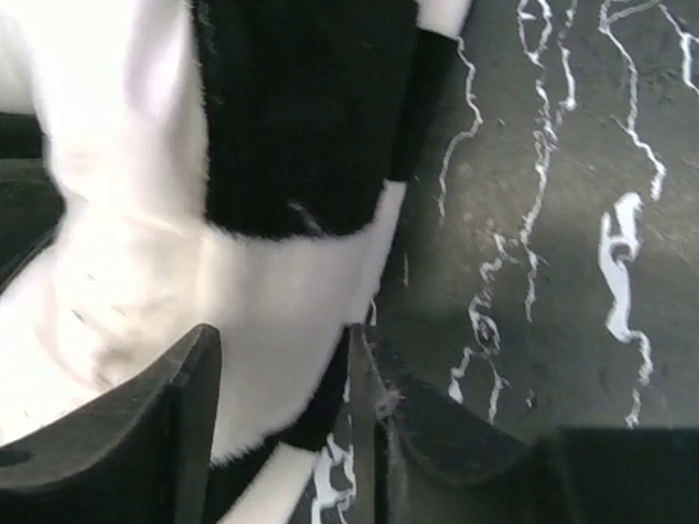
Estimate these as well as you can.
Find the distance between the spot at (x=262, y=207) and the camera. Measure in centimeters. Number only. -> 15.3
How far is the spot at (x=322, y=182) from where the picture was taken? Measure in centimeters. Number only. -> 16.1
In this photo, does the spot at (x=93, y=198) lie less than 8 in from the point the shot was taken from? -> yes
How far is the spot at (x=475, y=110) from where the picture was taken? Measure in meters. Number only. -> 0.254
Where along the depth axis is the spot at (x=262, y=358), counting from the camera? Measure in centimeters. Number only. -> 17.4
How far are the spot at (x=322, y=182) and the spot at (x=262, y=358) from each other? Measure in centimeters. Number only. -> 4.9
